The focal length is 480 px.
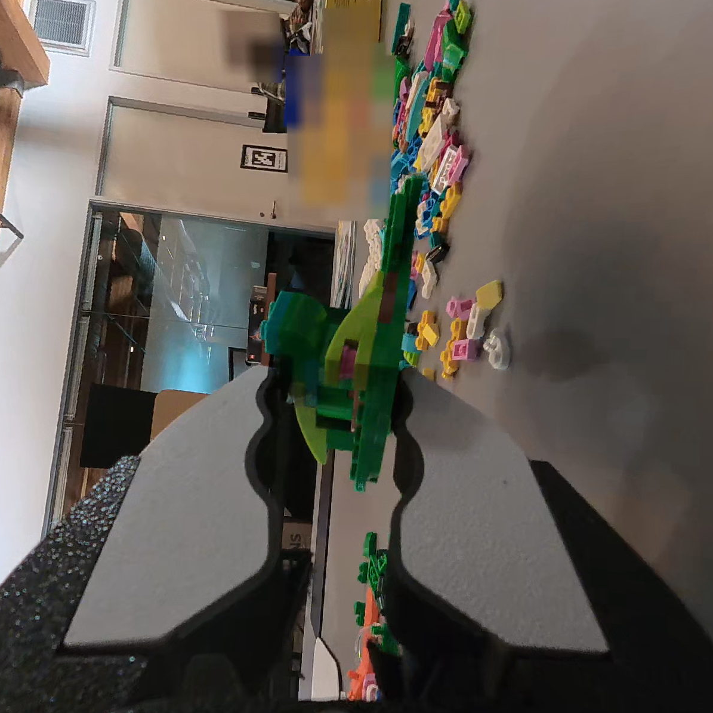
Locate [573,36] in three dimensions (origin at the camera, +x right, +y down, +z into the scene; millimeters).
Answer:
(64, -94, 160)

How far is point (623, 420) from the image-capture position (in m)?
0.112

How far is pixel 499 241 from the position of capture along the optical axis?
7.52 inches

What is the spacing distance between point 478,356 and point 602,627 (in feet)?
0.450

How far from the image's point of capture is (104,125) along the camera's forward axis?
4243mm

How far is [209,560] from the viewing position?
0.225ft

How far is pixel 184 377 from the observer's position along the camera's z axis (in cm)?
396.5

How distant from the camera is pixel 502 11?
218mm

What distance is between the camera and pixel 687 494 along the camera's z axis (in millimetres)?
92

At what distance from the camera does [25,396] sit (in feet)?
11.895

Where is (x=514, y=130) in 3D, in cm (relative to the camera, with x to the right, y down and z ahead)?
(5.8, -8.1, 19.2)

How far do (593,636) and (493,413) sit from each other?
116mm

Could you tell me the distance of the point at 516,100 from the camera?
0.193 m

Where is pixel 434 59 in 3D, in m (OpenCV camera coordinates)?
(0.043, -0.165, 0.298)
